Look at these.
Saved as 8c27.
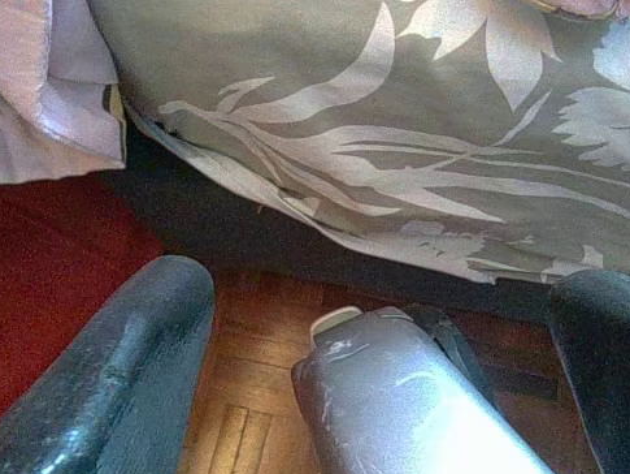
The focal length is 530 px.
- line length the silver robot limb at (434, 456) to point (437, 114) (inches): 6.2
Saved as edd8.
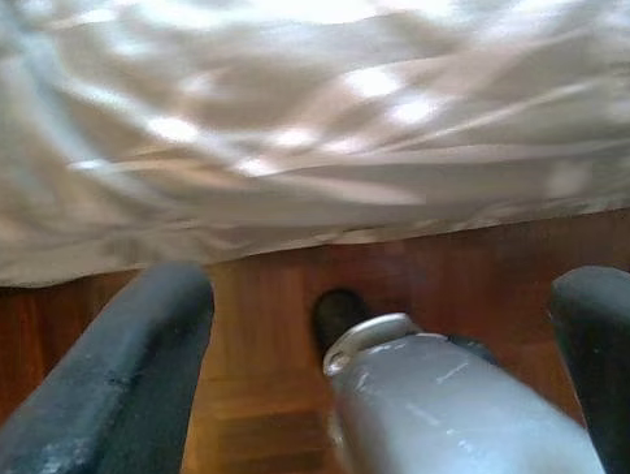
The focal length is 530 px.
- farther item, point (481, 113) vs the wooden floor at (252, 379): wooden floor at (252, 379)
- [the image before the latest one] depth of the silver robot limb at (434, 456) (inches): 5.8
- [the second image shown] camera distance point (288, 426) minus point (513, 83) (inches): 16.8
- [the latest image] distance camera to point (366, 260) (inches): 25.0
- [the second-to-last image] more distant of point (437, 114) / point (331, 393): point (437, 114)
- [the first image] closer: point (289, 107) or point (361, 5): point (361, 5)
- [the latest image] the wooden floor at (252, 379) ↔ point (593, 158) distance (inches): 19.4
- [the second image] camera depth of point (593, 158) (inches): 9.9
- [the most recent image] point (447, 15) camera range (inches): 7.8
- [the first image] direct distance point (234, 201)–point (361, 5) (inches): 8.1
